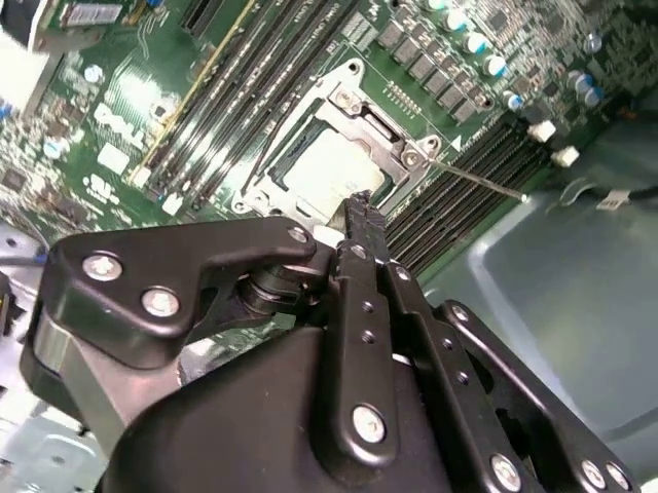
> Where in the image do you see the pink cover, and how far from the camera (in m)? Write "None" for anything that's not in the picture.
None
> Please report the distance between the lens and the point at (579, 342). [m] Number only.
0.162
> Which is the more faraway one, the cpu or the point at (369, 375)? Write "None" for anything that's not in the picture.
cpu
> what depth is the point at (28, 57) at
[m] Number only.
0.181
